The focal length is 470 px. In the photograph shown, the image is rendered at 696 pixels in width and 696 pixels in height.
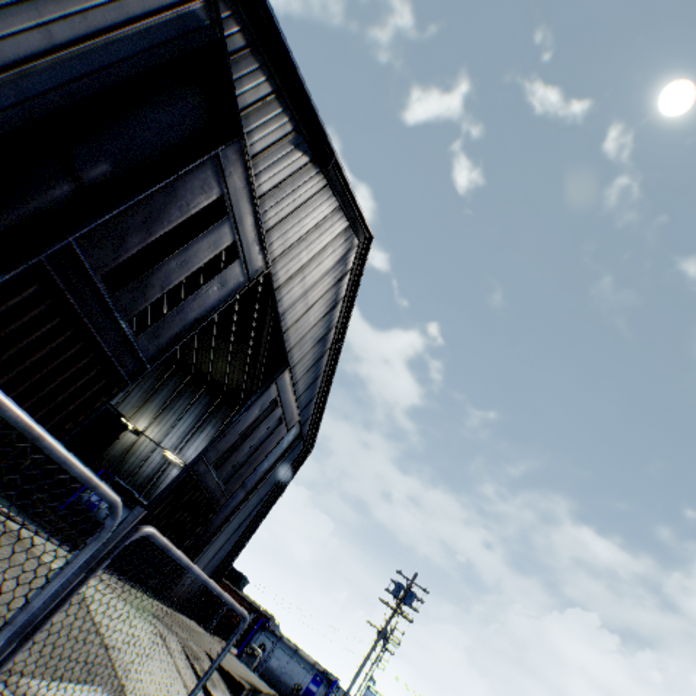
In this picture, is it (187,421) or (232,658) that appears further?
(187,421)

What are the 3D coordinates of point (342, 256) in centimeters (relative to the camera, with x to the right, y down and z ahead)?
(-21, -398, 2133)

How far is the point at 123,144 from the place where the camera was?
11430mm

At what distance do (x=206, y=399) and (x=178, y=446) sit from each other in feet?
11.1

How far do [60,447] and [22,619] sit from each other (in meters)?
1.07

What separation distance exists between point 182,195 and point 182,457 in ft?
66.7

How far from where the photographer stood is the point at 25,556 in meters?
9.40

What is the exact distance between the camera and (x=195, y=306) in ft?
48.0

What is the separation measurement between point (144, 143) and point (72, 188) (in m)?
2.08

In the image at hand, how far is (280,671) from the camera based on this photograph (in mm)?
30456

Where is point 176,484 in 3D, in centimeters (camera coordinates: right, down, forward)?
(-662, 532, 1795)

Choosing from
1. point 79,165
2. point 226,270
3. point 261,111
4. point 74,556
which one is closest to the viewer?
point 74,556

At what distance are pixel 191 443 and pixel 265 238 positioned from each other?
58.5 feet

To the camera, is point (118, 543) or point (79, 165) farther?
point (79, 165)

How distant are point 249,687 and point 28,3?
20.0 metres

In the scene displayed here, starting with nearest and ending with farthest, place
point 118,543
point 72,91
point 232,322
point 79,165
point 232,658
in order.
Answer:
point 118,543
point 72,91
point 79,165
point 232,658
point 232,322

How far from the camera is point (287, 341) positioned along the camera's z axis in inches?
807

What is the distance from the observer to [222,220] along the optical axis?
1407 cm

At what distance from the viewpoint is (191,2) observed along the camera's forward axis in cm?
1091

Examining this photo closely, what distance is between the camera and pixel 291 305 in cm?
1951

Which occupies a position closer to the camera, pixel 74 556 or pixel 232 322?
pixel 74 556

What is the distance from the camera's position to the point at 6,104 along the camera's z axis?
8.88m

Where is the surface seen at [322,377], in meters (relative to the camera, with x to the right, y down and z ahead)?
(-1.36, 1.69, 25.17)
